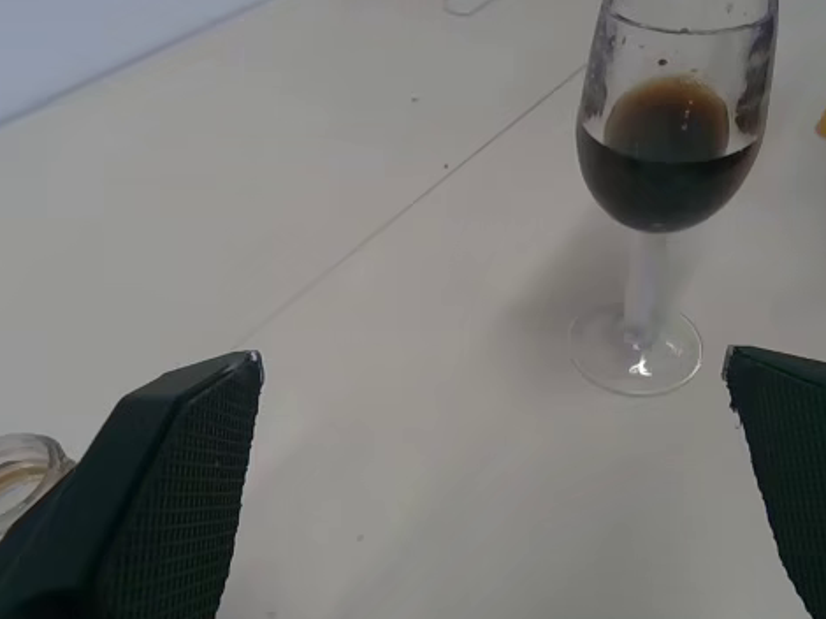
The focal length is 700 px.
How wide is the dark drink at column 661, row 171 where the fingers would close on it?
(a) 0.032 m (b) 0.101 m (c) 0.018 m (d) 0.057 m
d
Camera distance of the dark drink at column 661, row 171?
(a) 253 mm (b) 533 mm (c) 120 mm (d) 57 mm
a
